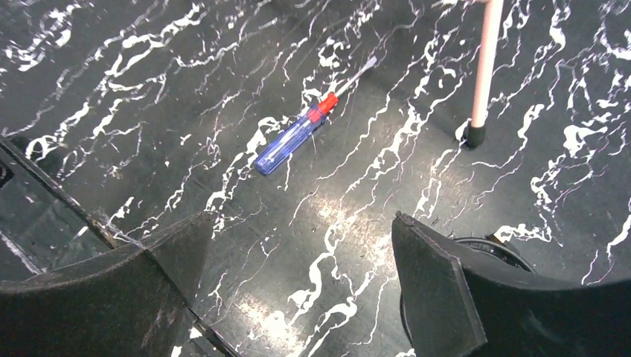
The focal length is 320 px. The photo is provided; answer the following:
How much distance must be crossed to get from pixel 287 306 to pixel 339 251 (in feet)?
0.254

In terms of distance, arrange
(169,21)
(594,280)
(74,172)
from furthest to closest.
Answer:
(169,21)
(74,172)
(594,280)

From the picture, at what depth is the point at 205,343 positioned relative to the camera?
1.058 ft

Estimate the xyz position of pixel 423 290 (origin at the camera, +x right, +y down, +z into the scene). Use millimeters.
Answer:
(36, 36, 107)

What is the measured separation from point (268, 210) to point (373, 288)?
0.457 ft

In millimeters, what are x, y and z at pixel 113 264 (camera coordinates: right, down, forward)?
(-53, 22, 83)

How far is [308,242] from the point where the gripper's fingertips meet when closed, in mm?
202

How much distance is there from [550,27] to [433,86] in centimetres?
18.0

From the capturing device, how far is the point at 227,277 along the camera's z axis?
1.107 ft

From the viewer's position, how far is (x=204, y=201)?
0.358m

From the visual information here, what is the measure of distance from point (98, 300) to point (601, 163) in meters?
0.476

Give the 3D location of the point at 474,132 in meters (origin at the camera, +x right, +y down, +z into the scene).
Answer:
(0.173, -0.055, 0.351)

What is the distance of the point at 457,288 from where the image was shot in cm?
8.2

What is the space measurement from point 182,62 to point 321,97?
18.2 centimetres

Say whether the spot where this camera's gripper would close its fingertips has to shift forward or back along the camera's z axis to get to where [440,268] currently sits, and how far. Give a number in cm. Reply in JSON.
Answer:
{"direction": "back", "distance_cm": 5.7}

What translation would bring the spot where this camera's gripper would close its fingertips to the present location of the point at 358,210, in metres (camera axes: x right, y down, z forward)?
(0.054, 0.014, 0.204)

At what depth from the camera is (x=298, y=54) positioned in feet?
1.329

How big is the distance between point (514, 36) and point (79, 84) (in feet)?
1.812

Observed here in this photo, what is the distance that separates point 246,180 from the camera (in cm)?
36.4

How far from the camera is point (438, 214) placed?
0.351 m

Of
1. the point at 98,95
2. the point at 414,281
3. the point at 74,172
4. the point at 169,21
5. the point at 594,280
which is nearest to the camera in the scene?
the point at 414,281

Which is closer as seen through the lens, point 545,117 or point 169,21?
point 545,117

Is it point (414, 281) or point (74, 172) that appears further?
point (74, 172)

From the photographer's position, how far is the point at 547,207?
0.351m

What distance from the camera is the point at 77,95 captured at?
0.395 m

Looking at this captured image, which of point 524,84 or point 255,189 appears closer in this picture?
point 255,189

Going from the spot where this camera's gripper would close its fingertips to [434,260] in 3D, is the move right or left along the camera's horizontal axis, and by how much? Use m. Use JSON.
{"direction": "right", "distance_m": 0.044}
